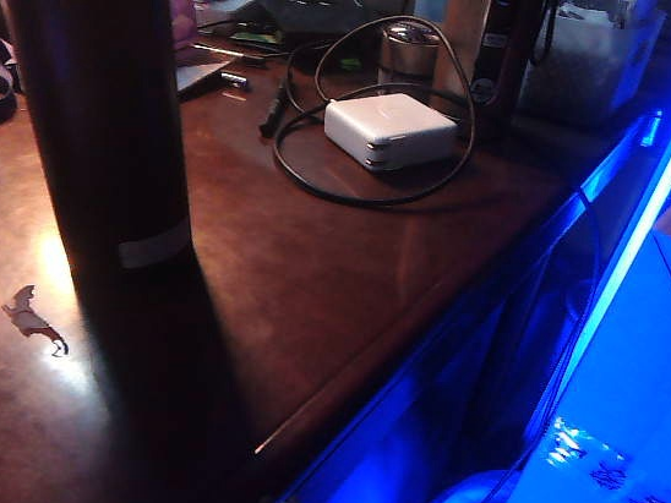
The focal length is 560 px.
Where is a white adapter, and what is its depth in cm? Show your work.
Position in the image: (388, 131)
Edge pixels: (330, 139), (454, 124)
Size in the image = sqrt((454 - 330)^2 + (139 - 124)^2) = 125 px
Physical size: about 9.7 cm
Depth = focal length * physical size / size in the image = 560 * 9.7 / 125 = 43.5 cm
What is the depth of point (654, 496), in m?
0.384
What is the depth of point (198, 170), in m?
0.399
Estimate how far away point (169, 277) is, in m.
0.298
